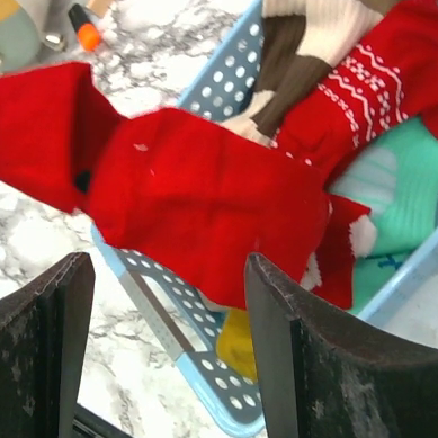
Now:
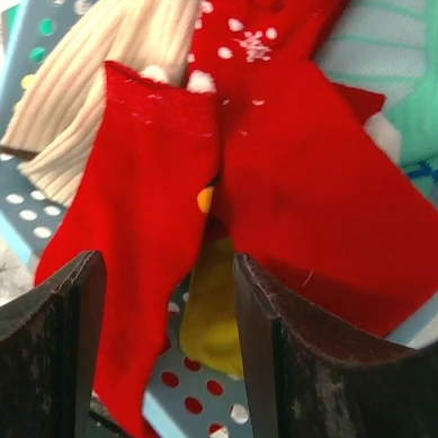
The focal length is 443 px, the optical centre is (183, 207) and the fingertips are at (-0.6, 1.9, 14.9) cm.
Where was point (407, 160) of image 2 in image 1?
[379, 251]
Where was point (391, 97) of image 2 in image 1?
[373, 210]
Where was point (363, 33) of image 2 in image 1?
[360, 175]
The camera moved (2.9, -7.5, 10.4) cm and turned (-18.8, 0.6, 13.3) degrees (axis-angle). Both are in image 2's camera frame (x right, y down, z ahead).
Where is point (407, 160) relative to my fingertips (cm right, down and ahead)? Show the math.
Match in image 1: (379, 251)
Lens distortion: small
Without the rotation = (379, 251) rotated by (18.8, -0.6, -13.3) degrees = (369, 57)
Parallax in y = 57 - 160 = -103 px
Pixels from centre = 57 - 207 = -150 px
Depth = (focal length * move down - pixels from centre * move ahead) / parallax = (443 * (-7.5) - (-150) * 10.4) / (-103) = (-3322.5 - (-1560)) / (-103) = -1762.5 / (-103) = 17.1 cm
Right of the camera = (x - centre x) * depth / focal length = (407 - 183) * 17.1 / 443 = 8.6 cm
Down from the camera = (y - centre y) * depth / focal length = (160 - 207) * 17.1 / 443 = -1.8 cm
Offset = (right, down, depth) - fingertips = (8.6, -1.8, 17.1) - (-0.6, 1.9, 14.9) = (9.2, -3.7, 2.2) cm
Would closing now pinch that exact spot? no
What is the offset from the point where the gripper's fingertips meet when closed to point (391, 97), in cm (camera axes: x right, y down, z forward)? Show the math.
Match in image 1: (373, 210)
Lens distortion: small
Without the rotation = (373, 210) rotated by (18.8, -0.6, -13.3) degrees = (358, 13)
Parallax in y = 13 - 97 = -84 px
Pixels from centre = 13 - 207 = -194 px
Depth = (focal length * move down - pixels from centre * move ahead) / parallax = (443 * (-7.5) - (-194) * 10.4) / (-84) = (-3322.5 - (-2017.6)) / (-84) = -1304.9 / (-84) = 15.5 cm
Right of the camera = (x - centre x) * depth / focal length = (391 - 183) * 15.5 / 443 = 7.3 cm
Down from the camera = (y - centre y) * depth / focal length = (97 - 207) * 15.5 / 443 = -3.8 cm
Offset = (right, down, depth) - fingertips = (7.3, -3.8, 15.5) - (-0.6, 1.9, 14.9) = (7.9, -5.7, 0.6) cm
Would closing now pinch that exact spot? no
